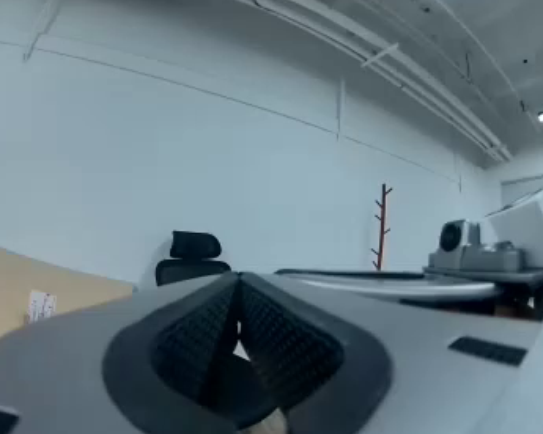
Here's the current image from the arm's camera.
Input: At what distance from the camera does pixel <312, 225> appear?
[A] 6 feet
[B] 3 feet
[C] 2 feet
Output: A
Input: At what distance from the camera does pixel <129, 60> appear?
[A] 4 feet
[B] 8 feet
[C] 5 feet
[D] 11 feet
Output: A
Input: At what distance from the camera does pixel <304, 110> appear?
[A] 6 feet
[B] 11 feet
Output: A
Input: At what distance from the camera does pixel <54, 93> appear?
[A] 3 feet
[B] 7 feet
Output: A
